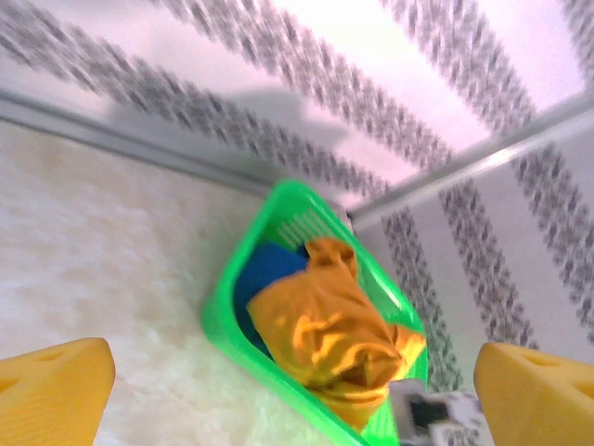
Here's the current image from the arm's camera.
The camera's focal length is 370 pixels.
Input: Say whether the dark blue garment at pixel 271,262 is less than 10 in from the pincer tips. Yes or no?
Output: no
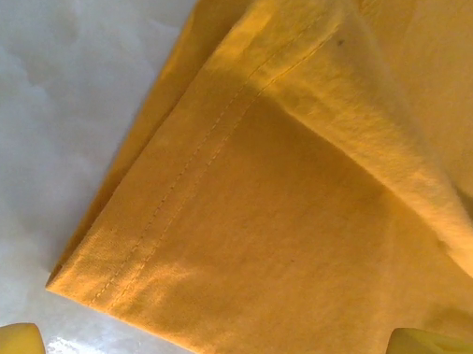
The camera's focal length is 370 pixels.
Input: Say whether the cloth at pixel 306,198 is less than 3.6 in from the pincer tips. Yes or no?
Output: yes
